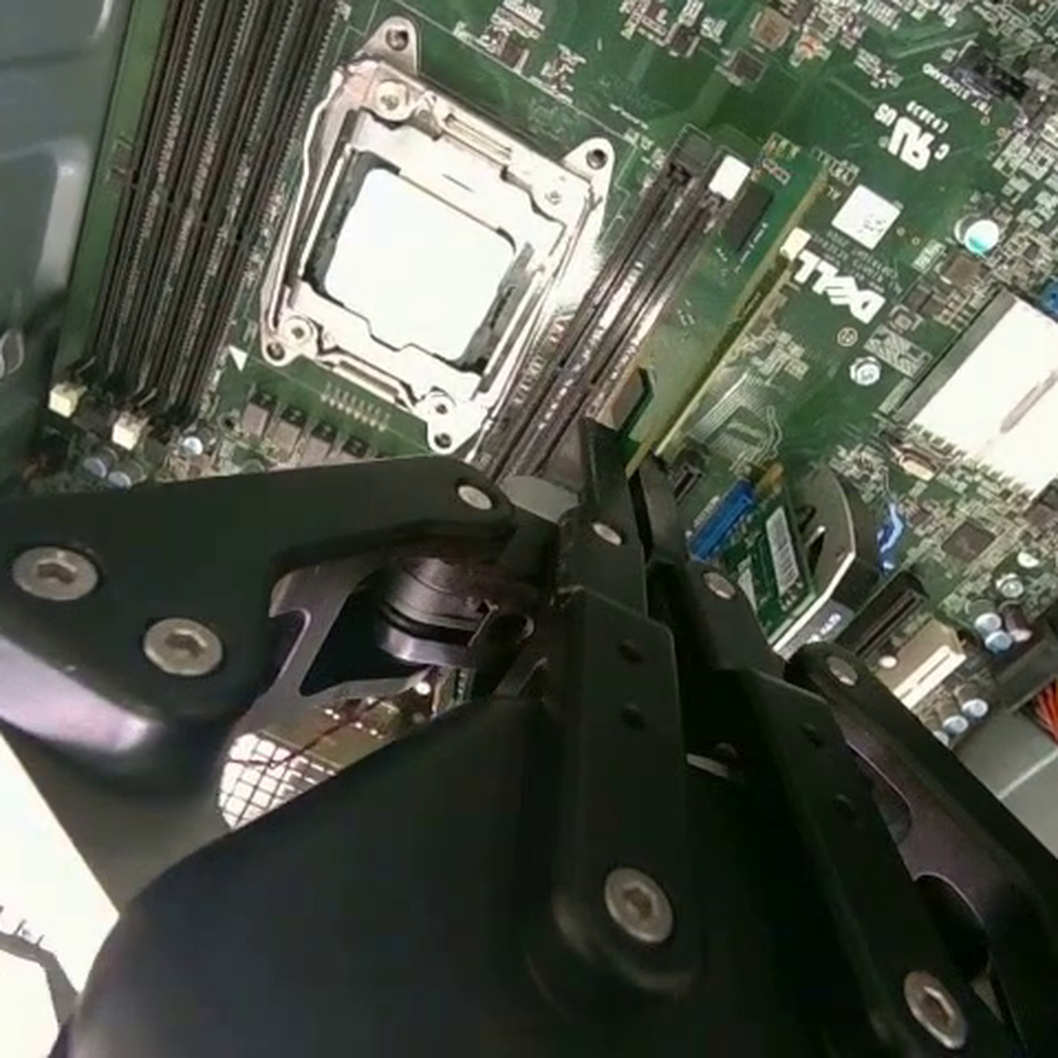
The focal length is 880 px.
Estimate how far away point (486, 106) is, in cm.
21.8
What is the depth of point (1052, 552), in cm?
26.5
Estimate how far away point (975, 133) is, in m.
0.208
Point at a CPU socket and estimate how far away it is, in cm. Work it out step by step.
Position in the image: (435, 243)
Edges: (303, 171), (559, 310)
Size in pixels = √((559 - 303)² + (310 - 171)²) = 291 px
Physical size ≈ 7.7 cm
Distance from the camera = focal length × physical size / size in pixels = 880 × 7.7 / 291 = 23.3 cm
